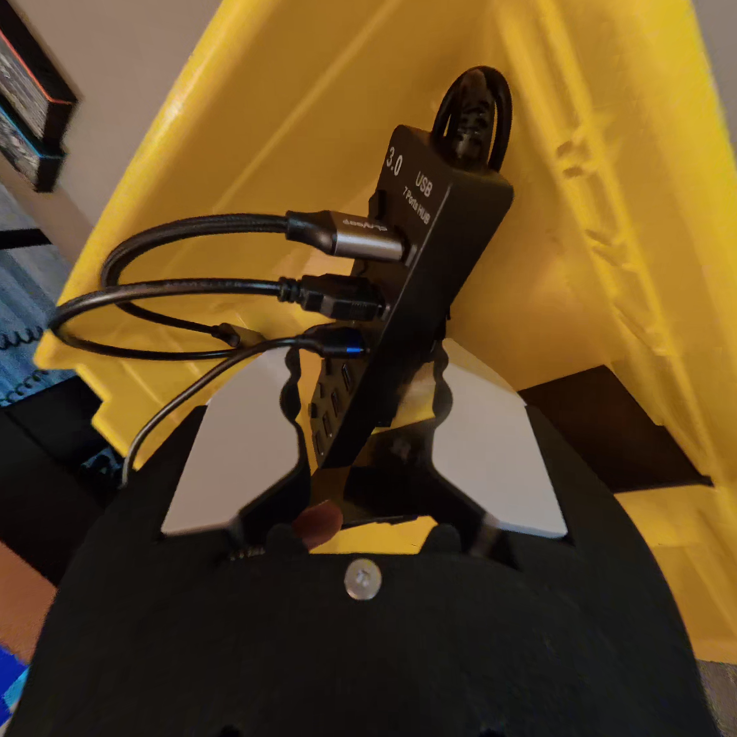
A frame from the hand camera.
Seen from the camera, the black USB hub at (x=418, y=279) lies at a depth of 4 inches.
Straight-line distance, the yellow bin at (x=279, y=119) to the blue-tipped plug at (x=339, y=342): 3 inches.
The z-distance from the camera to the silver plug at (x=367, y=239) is 3 inches.
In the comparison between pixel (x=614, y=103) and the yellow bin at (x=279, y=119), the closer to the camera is pixel (x=614, y=103).
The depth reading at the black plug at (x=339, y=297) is 4 inches.
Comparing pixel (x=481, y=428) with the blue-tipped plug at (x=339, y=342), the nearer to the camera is pixel (x=481, y=428).
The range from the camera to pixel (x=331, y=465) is 7 inches.
